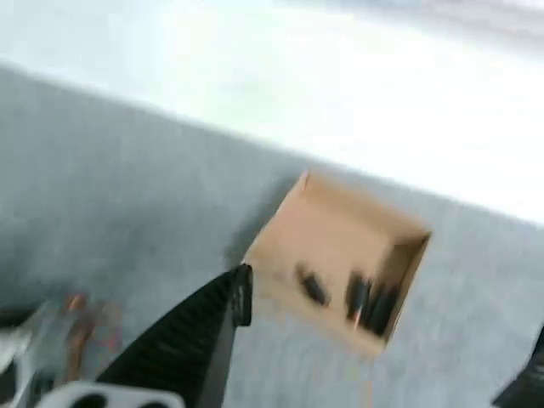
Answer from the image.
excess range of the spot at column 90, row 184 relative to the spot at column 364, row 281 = 7.4 centimeters
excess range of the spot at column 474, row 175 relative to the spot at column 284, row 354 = 10.6 centimeters
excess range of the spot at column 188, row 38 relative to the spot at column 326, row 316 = 10.6 centimeters
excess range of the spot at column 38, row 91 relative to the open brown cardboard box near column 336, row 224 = 11.0 centimeters
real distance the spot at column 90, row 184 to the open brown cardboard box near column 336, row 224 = 30.7 centimeters
